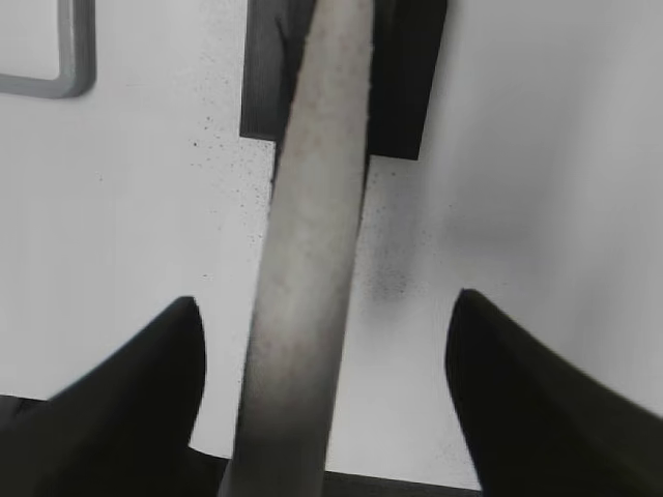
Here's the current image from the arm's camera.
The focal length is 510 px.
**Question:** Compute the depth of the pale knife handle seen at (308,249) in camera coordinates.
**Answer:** About 8.6 cm.

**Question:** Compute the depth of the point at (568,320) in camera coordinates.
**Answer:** About 25.4 cm.

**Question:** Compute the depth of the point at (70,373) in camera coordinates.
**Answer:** About 27.4 cm.

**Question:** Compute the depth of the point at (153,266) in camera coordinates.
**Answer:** About 24.9 cm.

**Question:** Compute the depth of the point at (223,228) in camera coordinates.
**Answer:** About 24.1 cm.

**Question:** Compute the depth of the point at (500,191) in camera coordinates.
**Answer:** About 23.0 cm.

